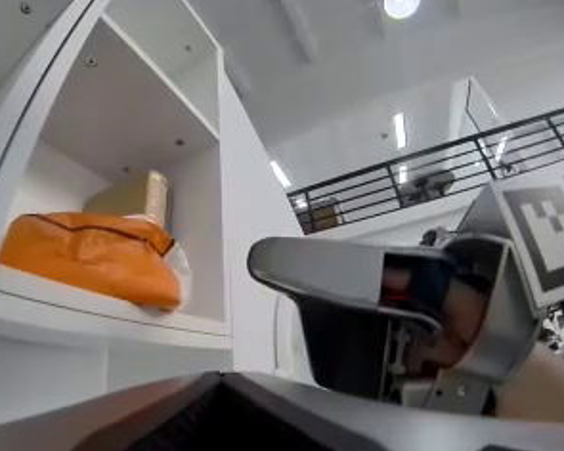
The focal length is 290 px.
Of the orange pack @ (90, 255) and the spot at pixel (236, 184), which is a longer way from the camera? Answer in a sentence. My answer is the spot at pixel (236, 184).
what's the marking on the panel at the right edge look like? black and white blocky marker pattern
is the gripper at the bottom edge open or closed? looks closed, tips meeting
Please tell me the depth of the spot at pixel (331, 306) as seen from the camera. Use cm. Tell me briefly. Roughly 17.4 cm.
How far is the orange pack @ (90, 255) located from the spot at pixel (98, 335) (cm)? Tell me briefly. 6.3 cm
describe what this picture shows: A tilted view up at a white shelf unit holding an orange bag and a tan box, with a hand-held gripper device on the right and a black-railed upper level behind.
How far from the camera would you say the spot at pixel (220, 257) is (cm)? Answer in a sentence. I'd estimate 35.6 cm.
